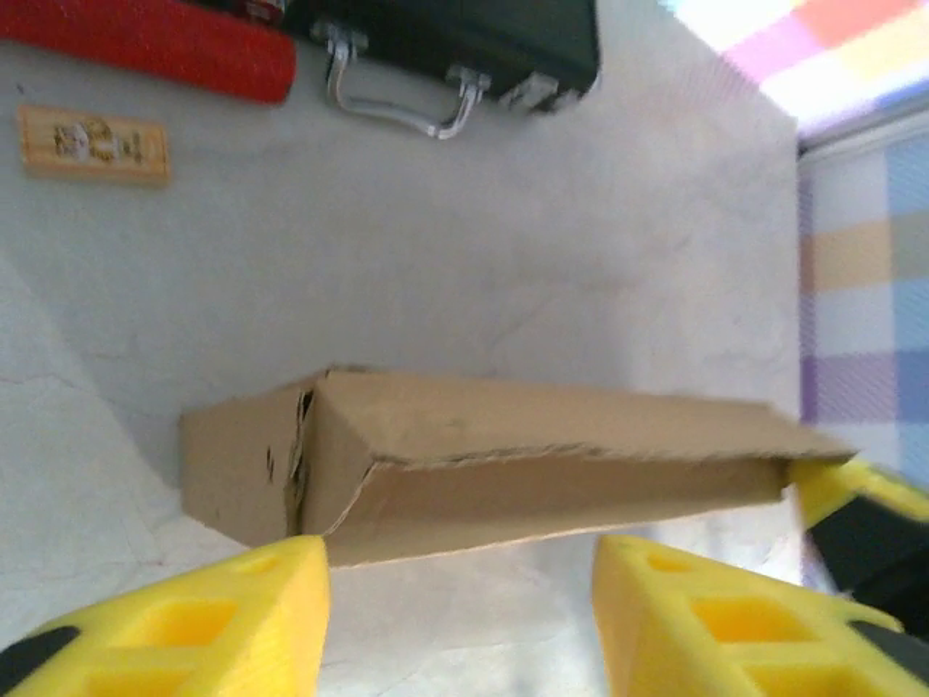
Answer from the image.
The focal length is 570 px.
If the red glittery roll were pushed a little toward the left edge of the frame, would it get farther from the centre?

yes

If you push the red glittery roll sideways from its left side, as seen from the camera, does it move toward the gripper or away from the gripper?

toward the gripper

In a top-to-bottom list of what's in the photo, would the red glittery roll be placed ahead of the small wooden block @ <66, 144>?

yes

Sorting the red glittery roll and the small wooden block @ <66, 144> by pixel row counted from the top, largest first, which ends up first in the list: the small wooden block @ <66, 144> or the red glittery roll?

the small wooden block

